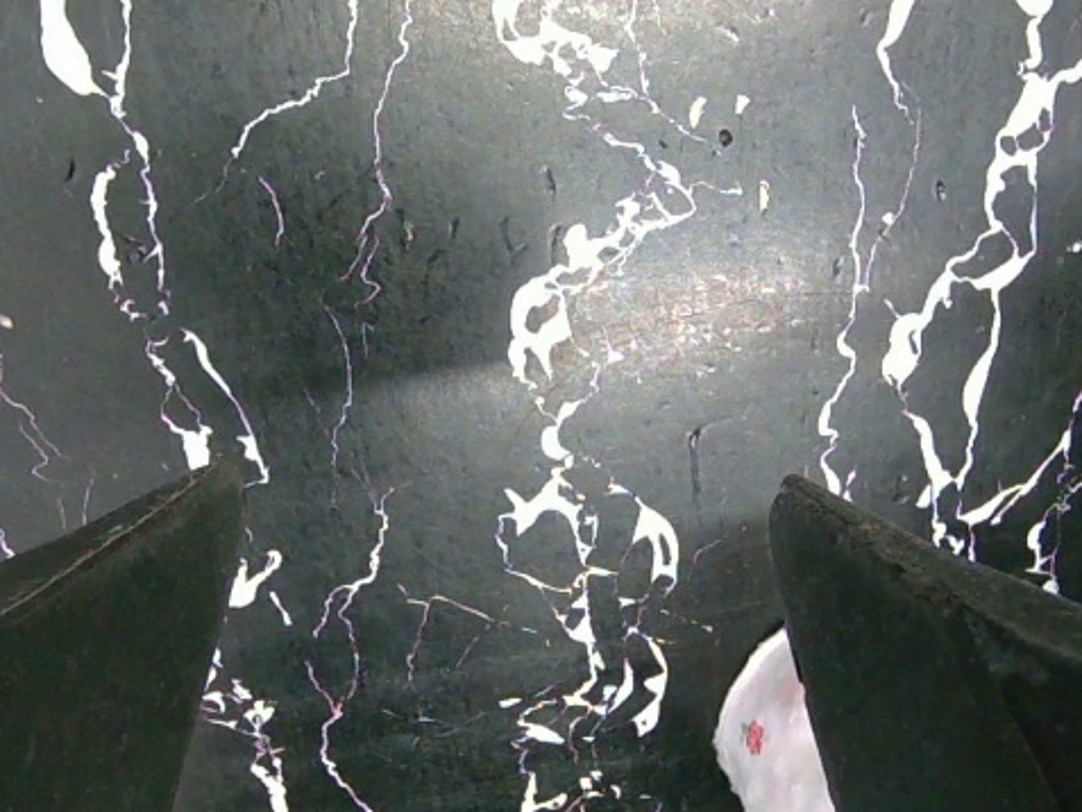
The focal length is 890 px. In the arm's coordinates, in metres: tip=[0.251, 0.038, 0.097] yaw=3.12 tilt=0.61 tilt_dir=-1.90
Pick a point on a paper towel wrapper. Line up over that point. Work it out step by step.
Paper towel wrapper: pixel (767, 754)
Where the gripper would land: (440, 360)
Error right in the image ≈ 0.089 m
Error up in the image ≈ -0.115 m
Image right, in the arm's axes = (cos(yaw), sin(yaw)) = (cos(3.12), sin(3.12)) = (-1.000, 0.022)
Image up, in the arm's axes = (-sin(yaw), cos(yaw)) = (-0.022, -1.000)
Move = error right × image right + error up × image up = 0.089 × (-1.000, 0.022) + (-0.115) × (-0.022, -1.000) = (-0.086, 0.117) m
Target = tip + move = (0.251, 0.038) + (-0.086, 0.117) = (0.165, 0.155) m
Length of the move = √((-0.086)² + 0.117²) = 0.145 m
Lined up to begin with (within 0.02 m)? 0.145 ≥ 0.02, so no
